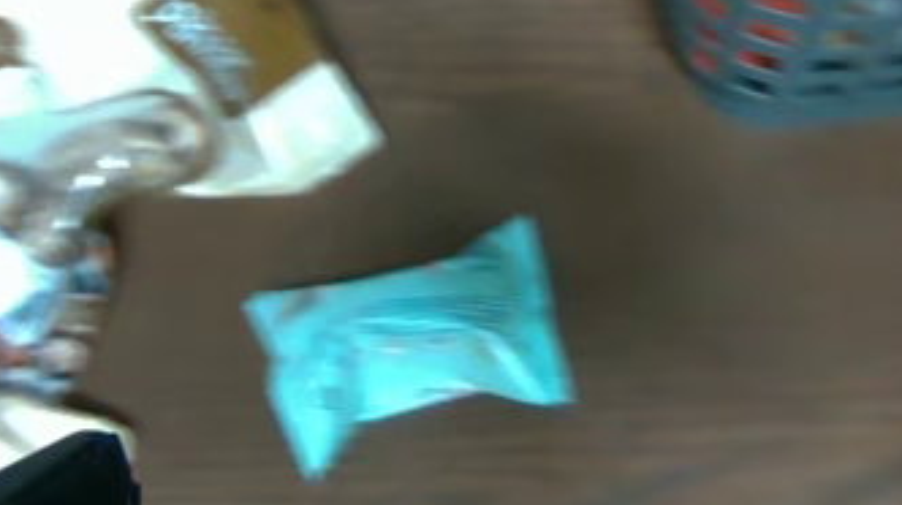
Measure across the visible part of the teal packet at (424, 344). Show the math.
Real size ≈ 11.7 cm
Opposite edges: (271, 390), (552, 307)
Size in the image = √((552 − 271)² + (390 − 307)²) = 293 px
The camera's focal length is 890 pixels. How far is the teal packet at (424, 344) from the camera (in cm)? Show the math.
Depth = focal length × real size ÷ size in the image = 890 × 11.7 ÷ 293 = 35.5 cm
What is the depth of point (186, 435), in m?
0.368
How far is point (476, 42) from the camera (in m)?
0.452
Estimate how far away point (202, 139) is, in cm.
38.7
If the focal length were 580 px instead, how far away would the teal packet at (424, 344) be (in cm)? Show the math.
Depth = focal length × real size ÷ size in the image = 580 × 11.7 ÷ 293 = 23.2 cm
